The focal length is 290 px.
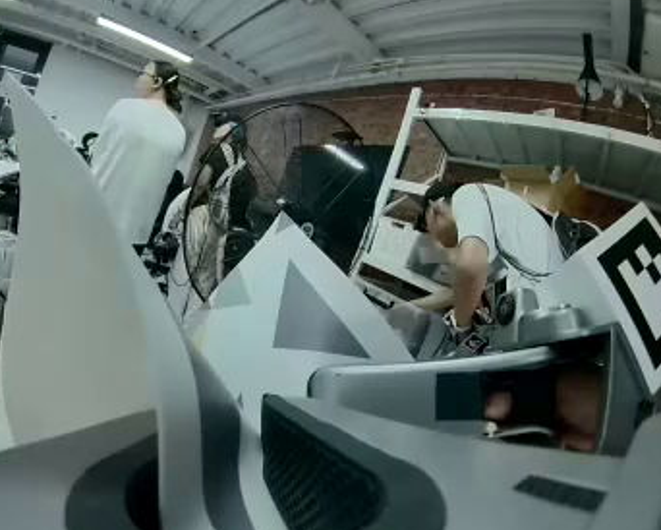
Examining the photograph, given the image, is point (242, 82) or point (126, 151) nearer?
point (126, 151)

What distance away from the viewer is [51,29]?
2.16m

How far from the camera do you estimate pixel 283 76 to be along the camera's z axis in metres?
3.65

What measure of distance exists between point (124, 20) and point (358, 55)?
2794 mm

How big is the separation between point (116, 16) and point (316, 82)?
2.56 meters

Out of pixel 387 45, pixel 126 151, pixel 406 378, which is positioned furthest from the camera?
pixel 387 45

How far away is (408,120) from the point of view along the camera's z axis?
1.60m

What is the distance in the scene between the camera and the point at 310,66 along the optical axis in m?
3.24

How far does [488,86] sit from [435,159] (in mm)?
749

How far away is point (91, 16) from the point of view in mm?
2225

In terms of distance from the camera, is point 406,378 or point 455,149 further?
point 455,149

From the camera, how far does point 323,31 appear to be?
243.8cm

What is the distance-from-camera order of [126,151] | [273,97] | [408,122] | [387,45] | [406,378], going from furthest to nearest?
[273,97], [387,45], [408,122], [126,151], [406,378]

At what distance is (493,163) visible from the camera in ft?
5.92

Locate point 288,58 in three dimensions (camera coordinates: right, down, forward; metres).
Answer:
(-0.382, -2.533, 3.126)

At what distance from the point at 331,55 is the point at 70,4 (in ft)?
10.29

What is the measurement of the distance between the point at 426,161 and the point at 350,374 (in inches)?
82.98

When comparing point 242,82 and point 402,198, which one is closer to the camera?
point 402,198

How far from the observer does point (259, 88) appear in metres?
3.85

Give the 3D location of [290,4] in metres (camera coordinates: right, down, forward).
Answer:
(-0.207, -2.343, 2.100)

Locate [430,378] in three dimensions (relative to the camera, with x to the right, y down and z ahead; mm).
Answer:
(43, 47, 124)

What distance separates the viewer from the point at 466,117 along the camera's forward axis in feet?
4.55

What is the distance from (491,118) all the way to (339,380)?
1.60 metres
